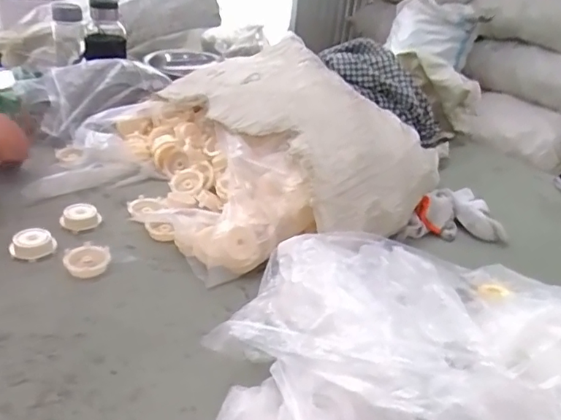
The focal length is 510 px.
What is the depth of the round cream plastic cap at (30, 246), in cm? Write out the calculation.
Opposite edges: (9, 246), (57, 246)
Real span ~ 6.2 cm
Span in the image = 57 - 9 = 48 px
Depth = focal length * real span / span in the image = 510 * 6.2 / 48 = 65.9 cm
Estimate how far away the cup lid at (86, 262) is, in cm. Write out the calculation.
Opposite edges: (62, 260), (111, 260)
Real span ~ 6.2 cm
Span in the image = 111 - 62 = 49 px
Depth = focal length * real span / span in the image = 510 * 6.2 / 49 = 64.5 cm
